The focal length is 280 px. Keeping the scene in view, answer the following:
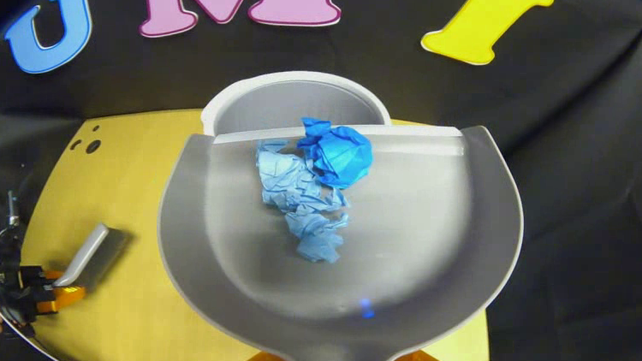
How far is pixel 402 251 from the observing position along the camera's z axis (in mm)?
156

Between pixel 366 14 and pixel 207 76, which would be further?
pixel 207 76

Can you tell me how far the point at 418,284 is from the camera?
142mm

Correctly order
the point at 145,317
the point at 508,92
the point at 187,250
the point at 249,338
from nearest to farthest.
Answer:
the point at 249,338, the point at 187,250, the point at 145,317, the point at 508,92

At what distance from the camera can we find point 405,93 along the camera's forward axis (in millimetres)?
538

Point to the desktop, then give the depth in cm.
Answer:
[129, 312], 33.4 cm

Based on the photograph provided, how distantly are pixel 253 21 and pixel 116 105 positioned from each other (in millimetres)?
467

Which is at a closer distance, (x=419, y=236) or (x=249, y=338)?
(x=249, y=338)

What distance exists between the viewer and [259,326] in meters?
0.115

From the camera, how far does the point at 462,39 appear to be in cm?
37.6

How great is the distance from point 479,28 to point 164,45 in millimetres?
558

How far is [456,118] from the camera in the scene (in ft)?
1.929

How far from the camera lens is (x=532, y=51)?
35.3cm

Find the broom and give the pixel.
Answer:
(86, 252)

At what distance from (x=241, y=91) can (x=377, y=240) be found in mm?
299

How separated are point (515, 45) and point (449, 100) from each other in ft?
0.714

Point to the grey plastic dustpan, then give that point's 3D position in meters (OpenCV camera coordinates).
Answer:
(420,244), at (0.061, 0.043, 0.156)

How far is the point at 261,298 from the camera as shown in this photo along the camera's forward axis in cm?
14.4

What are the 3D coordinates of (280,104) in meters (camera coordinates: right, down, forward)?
(-0.063, -0.134, 0.408)

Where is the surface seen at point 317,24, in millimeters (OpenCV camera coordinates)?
(-11, -293, 381)

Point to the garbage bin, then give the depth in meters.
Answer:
[292,94], 0.400 meters
